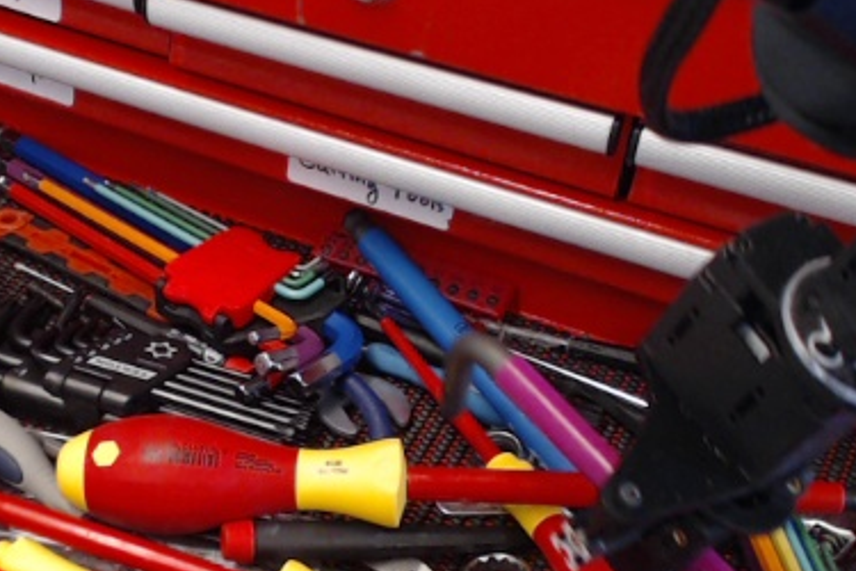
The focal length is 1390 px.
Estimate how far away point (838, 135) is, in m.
0.198
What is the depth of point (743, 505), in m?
0.365
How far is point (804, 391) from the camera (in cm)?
30.3
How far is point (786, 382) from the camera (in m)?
0.307
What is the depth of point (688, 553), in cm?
34.3
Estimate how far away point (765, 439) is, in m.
0.318
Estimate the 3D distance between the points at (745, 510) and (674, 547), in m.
0.033
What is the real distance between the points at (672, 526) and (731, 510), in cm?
3.6
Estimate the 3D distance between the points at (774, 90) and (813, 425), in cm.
11.8
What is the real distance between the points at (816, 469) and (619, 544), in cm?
6.3
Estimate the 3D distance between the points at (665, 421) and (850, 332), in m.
0.053
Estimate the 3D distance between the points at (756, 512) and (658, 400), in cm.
5.1
